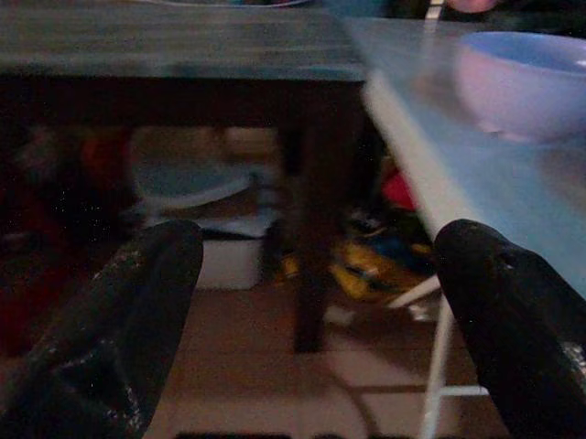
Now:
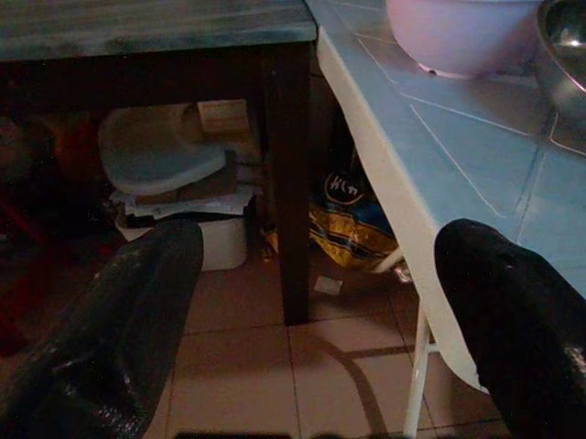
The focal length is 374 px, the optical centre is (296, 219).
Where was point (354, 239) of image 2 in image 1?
[371, 271]
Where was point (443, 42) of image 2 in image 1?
[510, 102]
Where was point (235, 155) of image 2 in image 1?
[259, 177]
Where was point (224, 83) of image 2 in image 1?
[273, 113]
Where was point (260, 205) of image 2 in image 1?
[279, 229]
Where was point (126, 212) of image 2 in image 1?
[147, 223]
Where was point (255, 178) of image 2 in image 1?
[277, 202]
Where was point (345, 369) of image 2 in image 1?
[353, 403]
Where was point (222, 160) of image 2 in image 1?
[246, 182]
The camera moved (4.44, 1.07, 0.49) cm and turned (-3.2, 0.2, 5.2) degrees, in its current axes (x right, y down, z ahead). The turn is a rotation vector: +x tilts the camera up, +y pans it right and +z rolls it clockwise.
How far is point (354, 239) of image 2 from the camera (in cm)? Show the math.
Same point in image 1: (371, 271)
Lens distortion: small
Corrected for the turn = (371, 271) rotated by (3.2, -0.2, -5.2) degrees = (373, 243)
Parallax in x = 373 − 354 = 19 px
Pixels from centre = 373 − 296 = 77 px
Depth = (focal length × move right − pixels from centre × move ahead) ÷ parallax = (374 × 4.44 − 77 × 0.49) ÷ 19 = (1660.56 − 37.73) ÷ 19 = 1622.83 ÷ 19 = 85.4 cm
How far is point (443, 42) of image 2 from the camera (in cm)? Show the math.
Same point in image 1: (510, 102)
Lens distortion: small
Corrected for the turn = (510, 102) rotated by (3.2, -0.2, -5.2) degrees = (500, 60)
Parallax in x = 500 − 443 = 57 px
Pixels from centre = 500 − 296 = 204 px
Depth = (focal length × move right − pixels from centre × move ahead) ÷ parallax = (374 × 4.44 − 204 × 0.49) ÷ 57 = (1660.56 − 99.96) ÷ 57 = 1560.6 ÷ 57 = 27.4 cm
